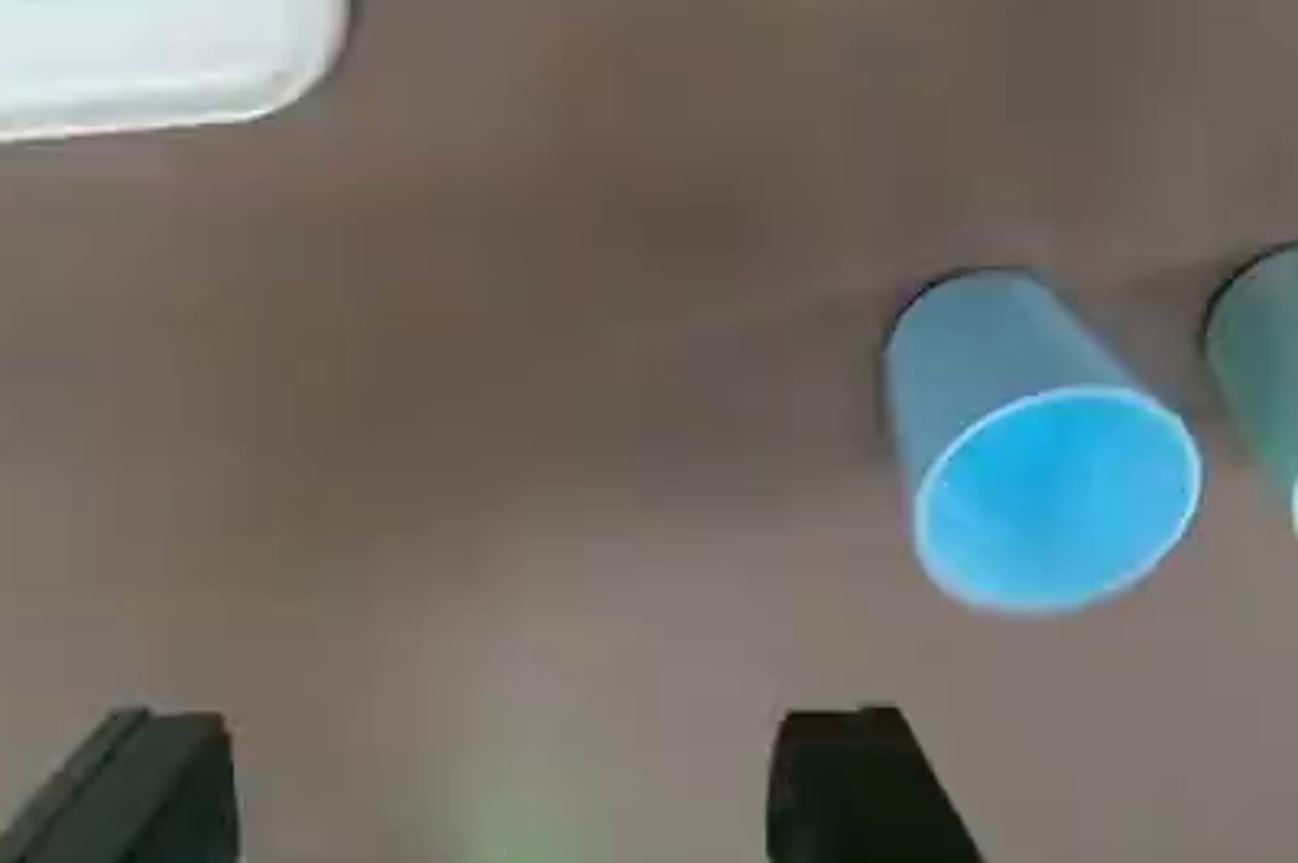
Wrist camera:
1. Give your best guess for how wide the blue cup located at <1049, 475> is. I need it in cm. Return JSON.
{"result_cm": 10}
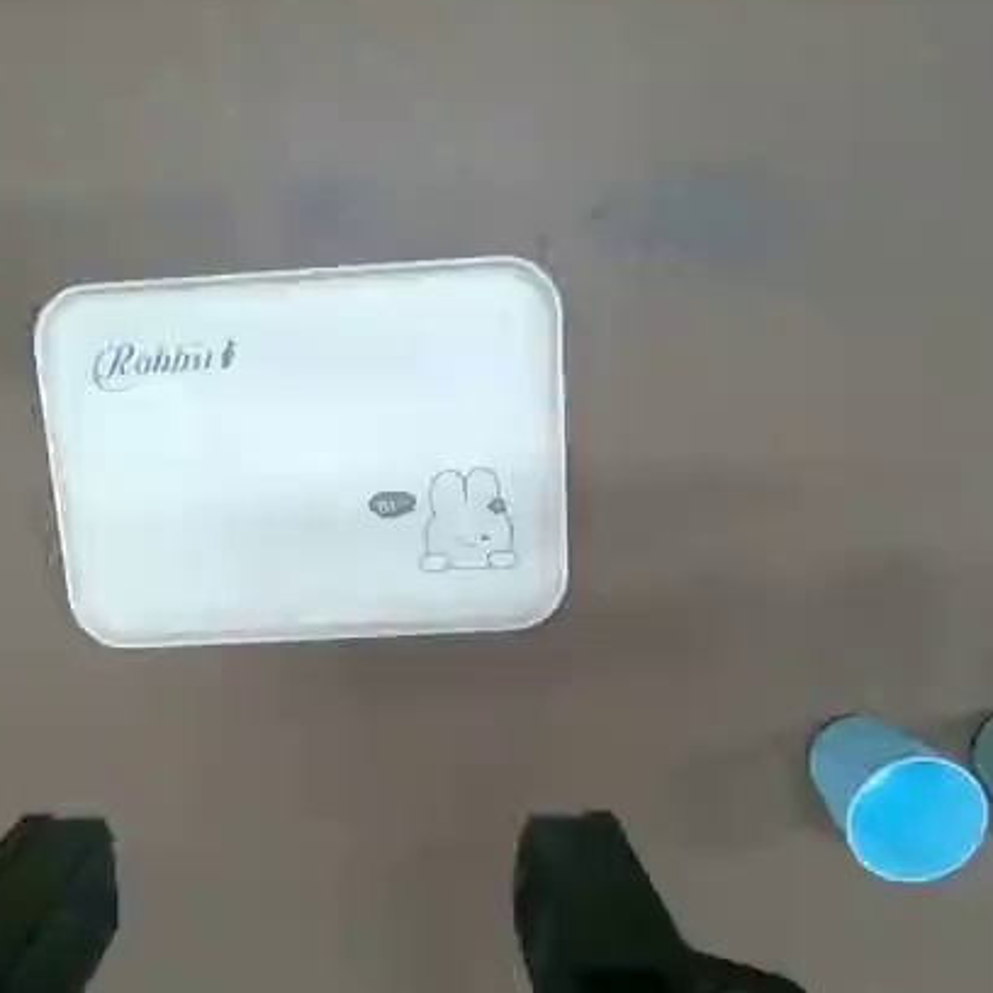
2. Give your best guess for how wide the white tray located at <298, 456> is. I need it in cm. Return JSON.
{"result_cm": 22}
